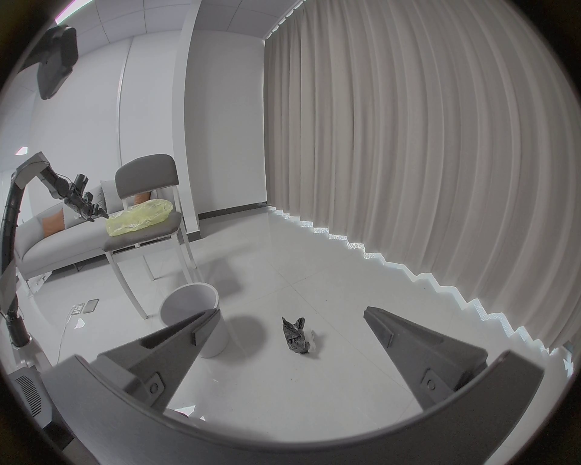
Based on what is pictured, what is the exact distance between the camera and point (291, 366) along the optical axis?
46.7 cm

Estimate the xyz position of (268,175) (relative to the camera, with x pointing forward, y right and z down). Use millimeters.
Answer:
(2336, -332, -894)

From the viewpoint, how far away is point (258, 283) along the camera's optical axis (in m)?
0.91

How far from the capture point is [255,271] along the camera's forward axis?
3.333ft

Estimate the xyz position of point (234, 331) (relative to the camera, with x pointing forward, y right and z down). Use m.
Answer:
(0.602, -0.248, 0.439)

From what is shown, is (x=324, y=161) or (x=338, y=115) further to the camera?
(x=324, y=161)

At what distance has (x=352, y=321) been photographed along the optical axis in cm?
63.4

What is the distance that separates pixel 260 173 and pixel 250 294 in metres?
2.01

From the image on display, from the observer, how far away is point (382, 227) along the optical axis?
103.4 cm

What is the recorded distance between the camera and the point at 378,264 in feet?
3.38

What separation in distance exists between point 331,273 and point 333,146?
1.02 meters

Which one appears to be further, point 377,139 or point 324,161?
point 324,161

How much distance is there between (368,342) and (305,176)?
1534 mm

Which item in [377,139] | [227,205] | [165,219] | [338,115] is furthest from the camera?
[227,205]

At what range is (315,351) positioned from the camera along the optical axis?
0.52 m

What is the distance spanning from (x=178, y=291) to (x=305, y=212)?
1471 millimetres

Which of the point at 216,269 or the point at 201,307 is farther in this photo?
the point at 216,269

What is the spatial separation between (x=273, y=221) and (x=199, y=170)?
1.24 meters

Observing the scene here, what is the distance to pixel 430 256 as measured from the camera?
74.4 centimetres

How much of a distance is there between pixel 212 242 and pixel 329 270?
1.10 meters

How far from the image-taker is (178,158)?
115.7 centimetres

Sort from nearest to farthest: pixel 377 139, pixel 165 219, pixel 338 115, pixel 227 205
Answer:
pixel 165 219 → pixel 377 139 → pixel 338 115 → pixel 227 205

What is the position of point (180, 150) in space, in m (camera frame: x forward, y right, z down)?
(1.143, -0.993, -0.751)
